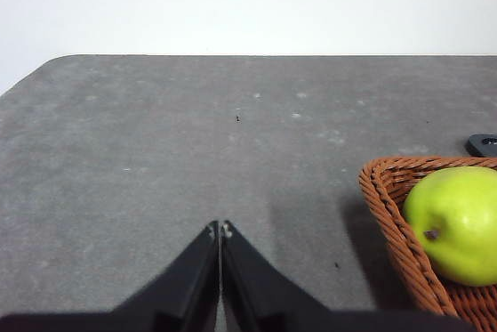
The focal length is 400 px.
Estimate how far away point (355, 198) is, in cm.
36.9
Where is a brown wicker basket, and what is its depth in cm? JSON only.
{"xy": [388, 178], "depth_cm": 29.3}
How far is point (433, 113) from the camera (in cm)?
52.7
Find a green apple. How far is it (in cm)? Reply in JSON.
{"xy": [451, 207], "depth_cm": 23.4}
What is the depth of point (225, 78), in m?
0.650
